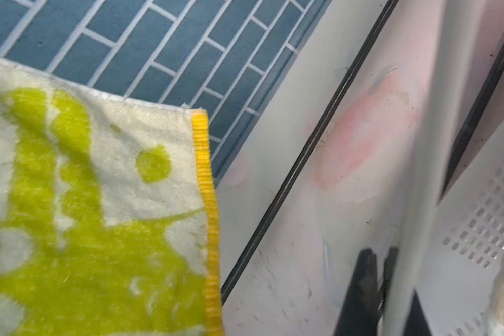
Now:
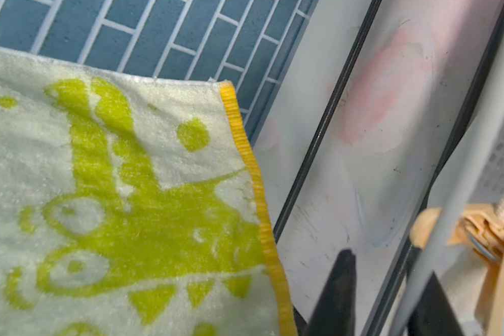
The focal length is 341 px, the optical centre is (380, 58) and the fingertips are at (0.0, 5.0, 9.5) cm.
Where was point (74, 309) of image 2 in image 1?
out of view
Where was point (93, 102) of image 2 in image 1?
[51, 116]
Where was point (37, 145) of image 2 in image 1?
out of view
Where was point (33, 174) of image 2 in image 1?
out of view
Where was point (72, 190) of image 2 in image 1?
[1, 218]
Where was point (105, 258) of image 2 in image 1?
[21, 306]
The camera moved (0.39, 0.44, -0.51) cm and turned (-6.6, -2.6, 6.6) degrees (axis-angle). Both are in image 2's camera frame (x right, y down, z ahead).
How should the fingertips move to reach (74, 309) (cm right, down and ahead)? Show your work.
Match in image 1: out of view, so can't triangulate
Depth ≈ 17.1 cm
Right of the camera ≈ -15.4 cm
Down from the camera ≈ 11.8 cm
Offset = (right, down, depth) - fingertips = (-15.4, 11.8, 17.1) - (0.0, 5.0, 9.5) = (-15.4, 6.8, 7.6) cm
Would the fingertips close on that exact spot? no
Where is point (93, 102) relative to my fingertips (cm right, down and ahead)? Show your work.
Match in image 1: (51, 116)
Lens distortion: small
With the camera's turn undone = (51, 116) rotated by (6.6, 2.6, -6.6) degrees = (91, 109)
Shift in y = 109 - 102 = 7 px, too small to triangulate
Depth ≈ 24.0 cm
Right of the camera ≈ -20.1 cm
Down from the camera ≈ 2.8 cm
Offset = (right, down, depth) - fingertips = (-20.1, 2.8, 24.0) - (0.0, 5.0, 9.5) = (-20.1, -2.2, 14.5) cm
Would the fingertips close on that exact spot? no
